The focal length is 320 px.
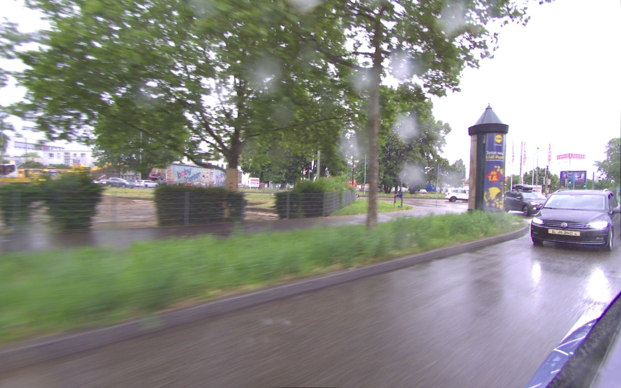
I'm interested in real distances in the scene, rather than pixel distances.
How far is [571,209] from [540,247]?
1283 mm

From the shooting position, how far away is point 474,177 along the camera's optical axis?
15137 millimetres

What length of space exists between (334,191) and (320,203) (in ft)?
7.43

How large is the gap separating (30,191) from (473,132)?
17.4m

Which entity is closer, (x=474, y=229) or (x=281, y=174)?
(x=474, y=229)

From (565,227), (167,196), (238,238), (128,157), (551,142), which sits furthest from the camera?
(128,157)

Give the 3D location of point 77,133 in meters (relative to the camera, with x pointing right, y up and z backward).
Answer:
(-10.96, 2.65, -15.39)

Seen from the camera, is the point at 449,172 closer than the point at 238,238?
No

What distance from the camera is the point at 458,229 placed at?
992 centimetres

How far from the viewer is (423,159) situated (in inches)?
2496

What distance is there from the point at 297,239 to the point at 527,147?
7576cm

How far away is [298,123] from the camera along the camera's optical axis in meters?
16.4

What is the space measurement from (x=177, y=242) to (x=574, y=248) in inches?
411

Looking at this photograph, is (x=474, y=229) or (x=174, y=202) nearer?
(x=474, y=229)

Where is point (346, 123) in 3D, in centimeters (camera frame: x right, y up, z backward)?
(200, 322, -1616)

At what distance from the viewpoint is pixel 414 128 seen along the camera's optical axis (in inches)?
2568

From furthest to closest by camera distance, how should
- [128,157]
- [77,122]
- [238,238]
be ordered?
[128,157] → [77,122] → [238,238]

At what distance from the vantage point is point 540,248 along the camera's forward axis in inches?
336

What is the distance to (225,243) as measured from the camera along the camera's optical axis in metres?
8.21

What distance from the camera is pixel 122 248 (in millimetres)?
7242

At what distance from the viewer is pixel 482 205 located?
48.2ft

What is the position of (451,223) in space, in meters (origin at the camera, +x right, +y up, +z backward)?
(5.09, -1.13, -11.27)

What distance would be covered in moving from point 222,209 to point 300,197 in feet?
14.6
